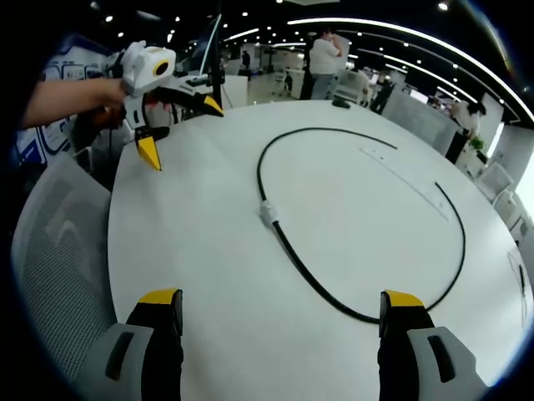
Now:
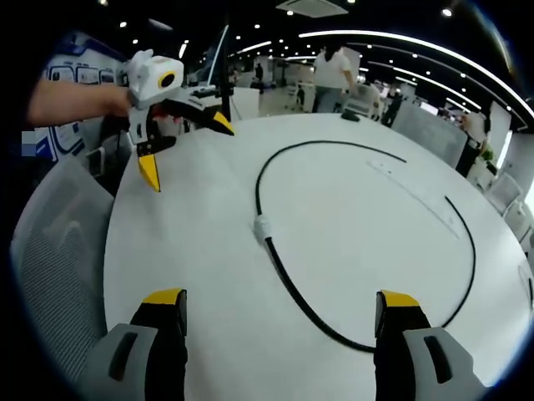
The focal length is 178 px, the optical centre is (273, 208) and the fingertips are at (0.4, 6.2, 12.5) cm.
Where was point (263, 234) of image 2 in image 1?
[270, 218]
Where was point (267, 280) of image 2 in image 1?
[276, 264]
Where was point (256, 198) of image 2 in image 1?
[258, 184]
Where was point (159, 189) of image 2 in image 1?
[161, 169]
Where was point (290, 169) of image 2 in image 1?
[288, 155]
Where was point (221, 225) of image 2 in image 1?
[226, 211]
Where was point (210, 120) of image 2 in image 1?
[202, 104]
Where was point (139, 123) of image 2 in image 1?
[135, 110]
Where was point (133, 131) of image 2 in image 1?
[130, 117]
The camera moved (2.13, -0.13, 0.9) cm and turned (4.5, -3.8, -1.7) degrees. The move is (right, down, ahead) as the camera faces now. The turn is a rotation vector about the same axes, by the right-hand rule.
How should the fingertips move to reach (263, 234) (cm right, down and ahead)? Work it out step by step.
Match in image 1: (270, 218)
Lens distortion: small
With the camera's turn undone = (270, 218) rotated by (-4.5, 3.8, 1.7) degrees = (281, 232)
Shift in x = 281 - 263 = 18 px
Pixels from centre = 281 - 273 = 8 px
Depth = (focal length * move right - pixels from centre * move ahead) / shift = (178 * 2.13 - 8 * 0.9) / 18 = (379.14 - 7.2) / 18 = 371.94 / 18 = 20.7 cm
Right of the camera = (x - centre x) * depth / focal length = (263 - 273) * 20.7 / 178 = -1.2 cm
Down from the camera = (y - centre y) * depth / focal length = (234 - 208) * 20.7 / 178 = 3.0 cm
From the fingertips = (right, down, depth) - fingertips = (-1.2, 3.0, 20.7) - (0.4, 6.2, 12.5) = (-1.6, -3.2, 8.2) cm
Would the fingertips close on that exact spot? no
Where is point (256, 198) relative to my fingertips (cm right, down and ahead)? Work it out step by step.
Match in image 1: (258, 184)
Lens distortion: small
With the camera's turn undone = (258, 184) rotated by (-4.5, 3.8, 1.7) degrees = (270, 198)
Shift in x = 270 - 256 = 14 px
Pixels from centre = 270 - 273 = -3 px
Depth = (focal length * move right - pixels from centre * move ahead) / shift = (178 * 2.13 - (-3) * 0.9) / 14 = (379.14 - (-2.7)) / 14 = 381.84 / 14 = 27.3 cm
Right of the camera = (x - centre x) * depth / focal length = (256 - 273) * 27.3 / 178 = -2.6 cm
Down from the camera = (y - centre y) * depth / focal length = (198 - 208) * 27.3 / 178 = -1.5 cm
From the fingertips = (right, down, depth) - fingertips = (-2.6, -1.5, 27.3) - (0.4, 6.2, 12.5) = (-3.0, -7.7, 14.8) cm
Would the fingertips close on that exact spot? no
